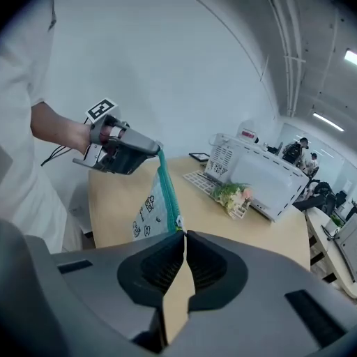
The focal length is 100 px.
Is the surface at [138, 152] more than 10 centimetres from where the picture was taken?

Yep

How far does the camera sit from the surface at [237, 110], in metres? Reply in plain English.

The camera sees the surface at [237, 110] at a depth of 1.179 metres.

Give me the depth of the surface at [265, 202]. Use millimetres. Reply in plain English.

The surface at [265, 202] lies at roughly 362 millimetres from the camera.

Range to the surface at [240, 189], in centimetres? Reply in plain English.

The distance from the camera to the surface at [240, 189] is 36.8 centimetres.

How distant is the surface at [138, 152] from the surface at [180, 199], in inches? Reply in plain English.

The estimated distance from the surface at [138, 152] to the surface at [180, 199] is 10.4 inches.

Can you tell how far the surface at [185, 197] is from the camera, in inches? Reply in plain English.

The estimated depth of the surface at [185, 197] from the camera is 17.2 inches.

